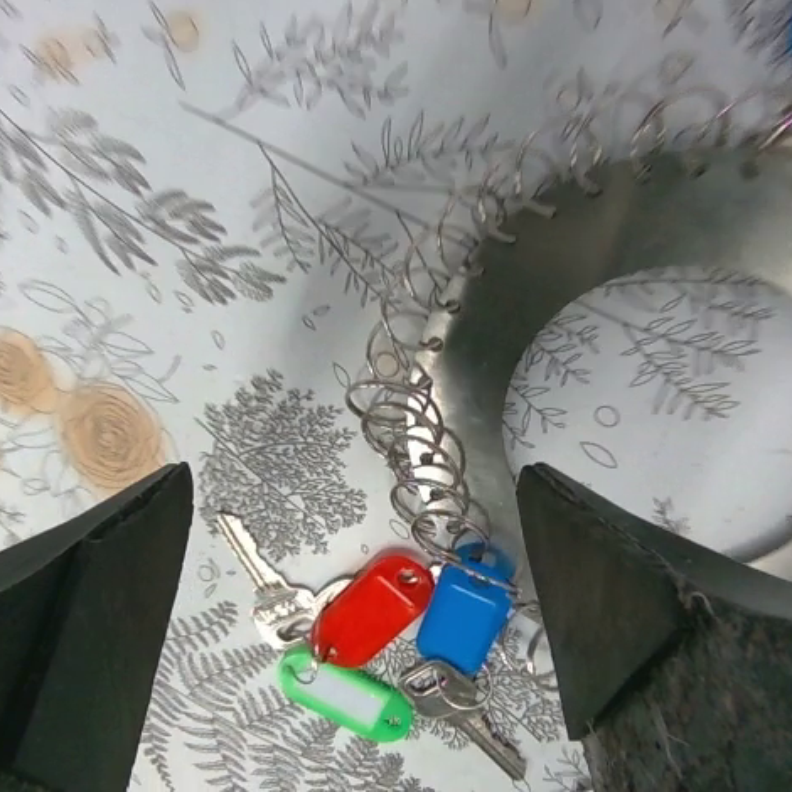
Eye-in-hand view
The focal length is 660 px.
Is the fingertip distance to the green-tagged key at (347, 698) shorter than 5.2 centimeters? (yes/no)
No.
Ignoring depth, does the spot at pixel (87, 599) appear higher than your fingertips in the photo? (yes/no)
No.
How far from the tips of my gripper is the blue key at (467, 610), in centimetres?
Approximately 7.5 centimeters.
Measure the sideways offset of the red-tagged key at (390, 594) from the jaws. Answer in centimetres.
Right by 1.0 centimeters.
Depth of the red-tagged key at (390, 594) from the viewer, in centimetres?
Approximately 20.6 centimeters.
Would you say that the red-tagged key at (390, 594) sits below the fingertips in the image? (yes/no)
Yes.
